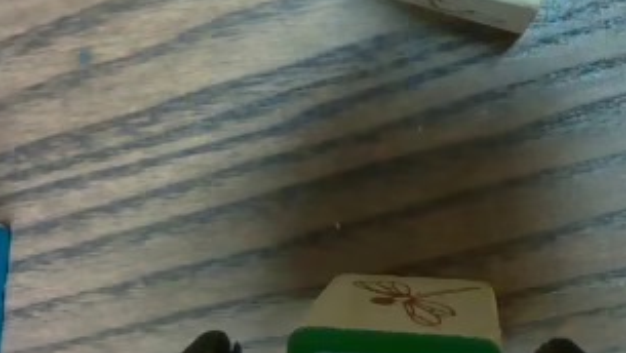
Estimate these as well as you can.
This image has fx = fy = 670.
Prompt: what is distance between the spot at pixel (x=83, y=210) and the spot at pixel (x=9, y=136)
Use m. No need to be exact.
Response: approx. 0.02 m

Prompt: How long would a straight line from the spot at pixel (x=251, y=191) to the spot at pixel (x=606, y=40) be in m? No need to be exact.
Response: approx. 0.07 m

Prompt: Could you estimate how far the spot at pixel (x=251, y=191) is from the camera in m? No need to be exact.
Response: approx. 0.13 m

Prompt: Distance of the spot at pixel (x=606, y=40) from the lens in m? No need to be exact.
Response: approx. 0.11 m

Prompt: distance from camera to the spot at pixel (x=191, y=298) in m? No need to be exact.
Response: approx. 0.13 m

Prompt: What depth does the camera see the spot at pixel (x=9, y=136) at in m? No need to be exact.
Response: approx. 0.14 m

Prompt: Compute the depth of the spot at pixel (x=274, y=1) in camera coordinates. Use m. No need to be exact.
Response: approx. 0.12 m

